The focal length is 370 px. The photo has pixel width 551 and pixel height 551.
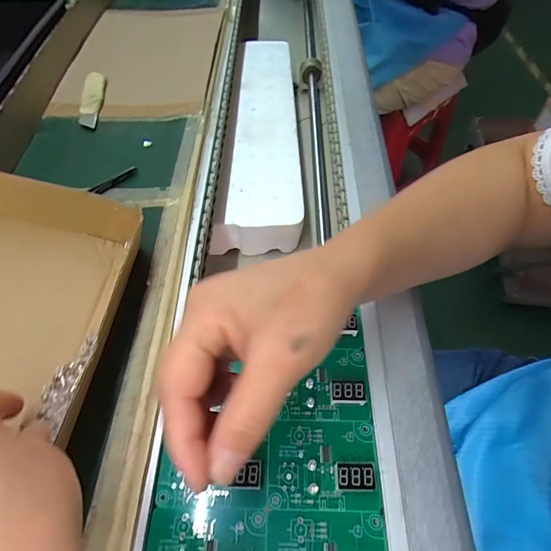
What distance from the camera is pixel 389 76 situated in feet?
2.65

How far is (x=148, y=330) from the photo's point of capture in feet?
0.90

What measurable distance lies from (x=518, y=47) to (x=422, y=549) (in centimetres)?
198.2

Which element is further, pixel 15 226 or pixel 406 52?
pixel 406 52

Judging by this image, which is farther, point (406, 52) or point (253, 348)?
point (406, 52)

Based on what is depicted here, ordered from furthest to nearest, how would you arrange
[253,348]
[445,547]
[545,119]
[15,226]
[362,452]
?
[545,119] > [15,226] > [362,452] > [445,547] > [253,348]

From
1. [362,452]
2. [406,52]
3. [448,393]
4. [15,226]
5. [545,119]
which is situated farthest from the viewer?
[545,119]

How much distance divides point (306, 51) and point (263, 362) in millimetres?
794

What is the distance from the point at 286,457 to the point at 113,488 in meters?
0.11

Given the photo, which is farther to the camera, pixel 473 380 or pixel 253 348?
pixel 473 380

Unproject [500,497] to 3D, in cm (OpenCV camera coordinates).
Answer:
(19.2, 18.9, 31.5)

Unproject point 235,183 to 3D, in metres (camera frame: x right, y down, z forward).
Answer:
(-0.049, -0.112, 0.450)

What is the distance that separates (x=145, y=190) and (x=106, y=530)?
274 mm

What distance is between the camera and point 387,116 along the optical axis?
0.94m

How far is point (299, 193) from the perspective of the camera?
436 mm

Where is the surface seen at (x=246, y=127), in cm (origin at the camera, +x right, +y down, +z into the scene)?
(-4.0, -20.7, 51.4)

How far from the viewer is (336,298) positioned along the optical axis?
17.8cm

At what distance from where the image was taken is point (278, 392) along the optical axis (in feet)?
0.52

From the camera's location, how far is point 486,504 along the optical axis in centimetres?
32.3

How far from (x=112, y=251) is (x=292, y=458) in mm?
215

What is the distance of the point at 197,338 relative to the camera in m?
0.16

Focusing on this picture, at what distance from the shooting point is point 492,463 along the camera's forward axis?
329 millimetres

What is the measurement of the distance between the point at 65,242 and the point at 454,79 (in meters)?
0.94
